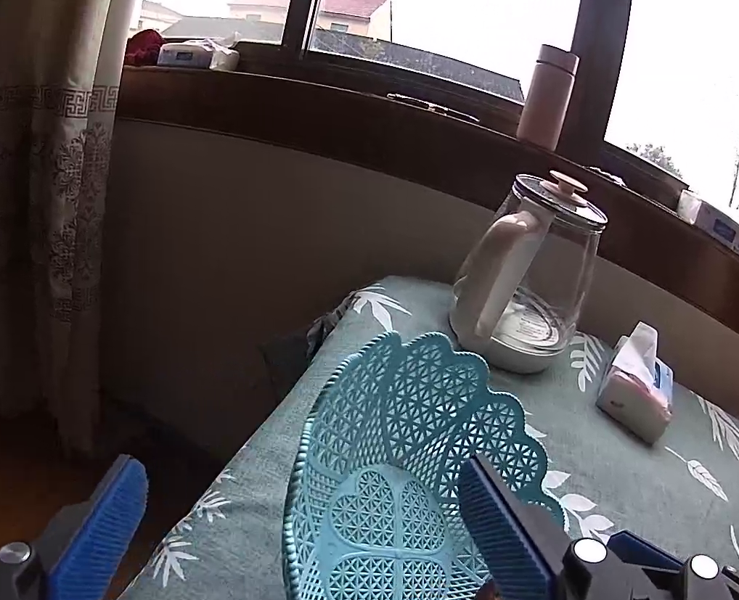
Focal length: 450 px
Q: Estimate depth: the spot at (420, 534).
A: 0.227 m.
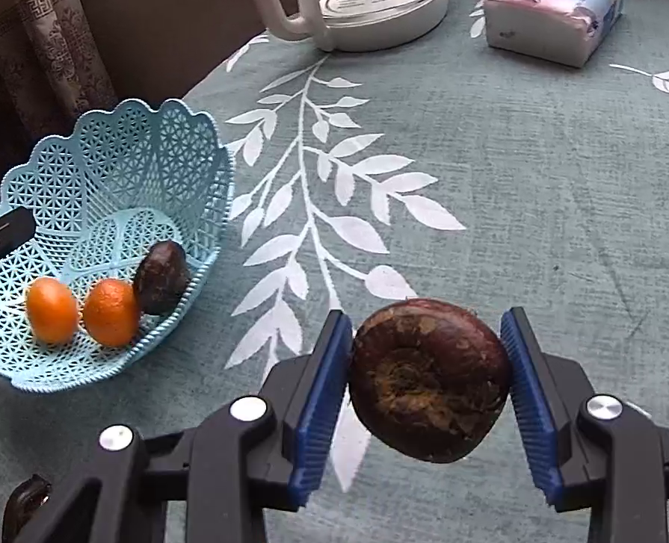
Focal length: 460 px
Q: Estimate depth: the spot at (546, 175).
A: 0.240 m.
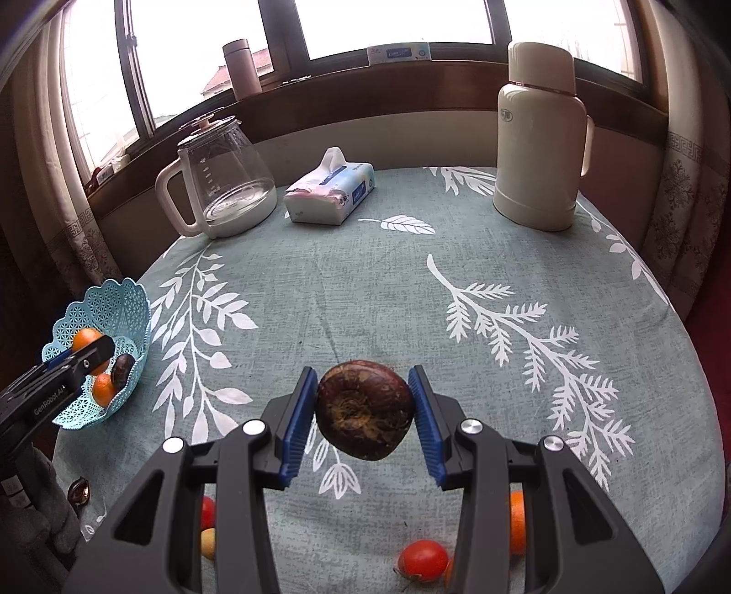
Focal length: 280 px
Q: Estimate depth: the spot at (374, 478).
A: 0.153 m.
